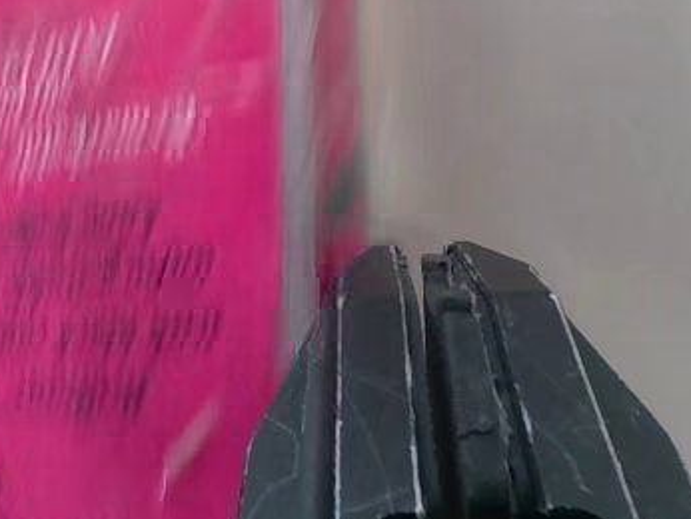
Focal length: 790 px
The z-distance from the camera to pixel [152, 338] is 0.093 metres.
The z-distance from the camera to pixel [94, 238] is 0.096 metres.
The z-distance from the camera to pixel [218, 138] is 0.091 metres.
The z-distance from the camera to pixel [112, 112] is 0.095 metres.
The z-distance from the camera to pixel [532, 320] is 0.073 metres.
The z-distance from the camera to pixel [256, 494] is 0.062 metres.
